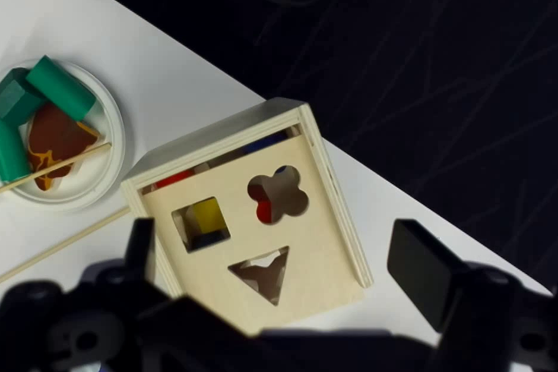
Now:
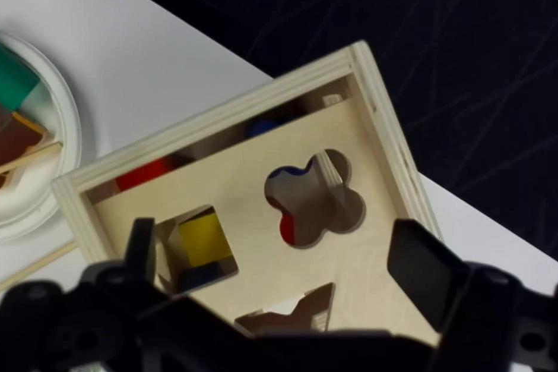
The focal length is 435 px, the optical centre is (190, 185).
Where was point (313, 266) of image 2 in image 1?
[276, 235]
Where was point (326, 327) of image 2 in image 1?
[286, 276]
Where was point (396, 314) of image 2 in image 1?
[327, 266]
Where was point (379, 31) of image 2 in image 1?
[377, 23]
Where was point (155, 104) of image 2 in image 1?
[178, 115]
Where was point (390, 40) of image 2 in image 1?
[390, 27]
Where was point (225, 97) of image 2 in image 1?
[228, 112]
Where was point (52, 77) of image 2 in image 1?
[104, 96]
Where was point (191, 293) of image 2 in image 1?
[202, 249]
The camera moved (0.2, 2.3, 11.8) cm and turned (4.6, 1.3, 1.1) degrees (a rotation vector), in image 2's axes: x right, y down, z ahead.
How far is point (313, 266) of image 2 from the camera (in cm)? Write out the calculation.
In image 1: (276, 235)
Lens distortion: small
Without the rotation = (276, 235) rotated by (-4.6, -1.3, -1.1) degrees = (268, 269)
Shift in x = 268 - 313 = -45 px
Pixels from centre = 268 - 190 = 78 px
Depth = (focal length * move right - pixels from centre * move ahead) / shift = (435 * 0.2 - 78 * 11.8) / (-45) = (87 - 920.4) / (-45) = -833.4 / (-45) = 18.5 cm
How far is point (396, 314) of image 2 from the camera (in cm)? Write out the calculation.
In image 1: (327, 266)
Lens distortion: small
Without the rotation = (327, 266) rotated by (-4.6, -1.3, -1.1) degrees = (320, 299)
Shift in x = 320 - 396 = -76 px
Pixels from centre = 320 - 190 = 130 px
Depth = (focal length * move right - pixels from centre * move ahead) / shift = (435 * 0.2 - 130 * 11.8) / (-76) = (87 - 1534) / (-76) = -1447 / (-76) = 19.0 cm
